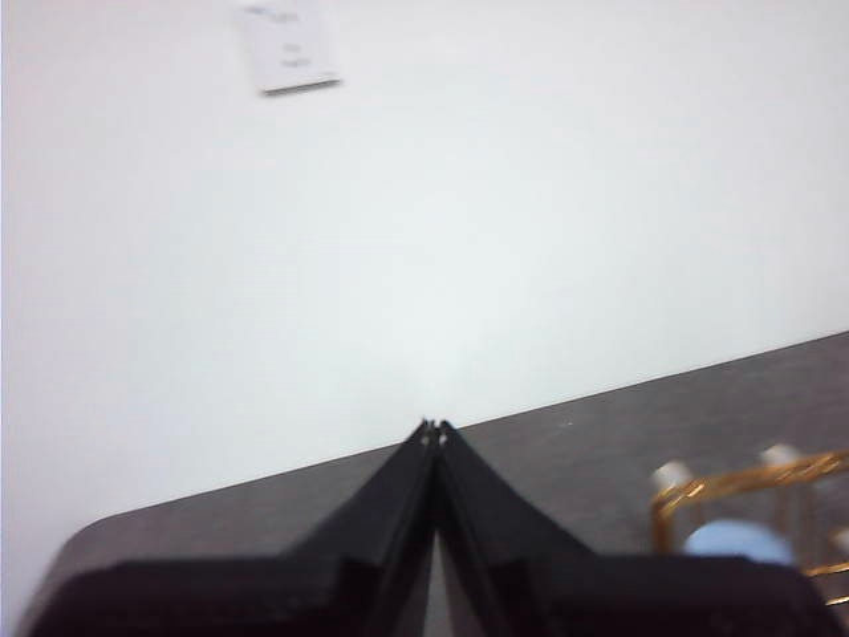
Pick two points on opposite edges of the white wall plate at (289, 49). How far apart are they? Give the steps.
Actual size ~ 8.9 cm
Opposite edges: (245, 55), (325, 36)
Size in the image = sqrt((325 - 245)**2 + (55 - 36)**2) = 82 px
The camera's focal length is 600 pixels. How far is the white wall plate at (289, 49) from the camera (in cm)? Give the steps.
Depth = focal length * actual size / size in the image = 600 * 8.9 / 82 = 65.1 cm
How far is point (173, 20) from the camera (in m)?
0.631
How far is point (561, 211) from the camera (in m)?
0.766
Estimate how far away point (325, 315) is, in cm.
74.8
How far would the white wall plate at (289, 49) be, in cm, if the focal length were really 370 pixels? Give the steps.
Depth = focal length * actual size / size in the image = 370 * 8.9 / 82 = 40.2 cm
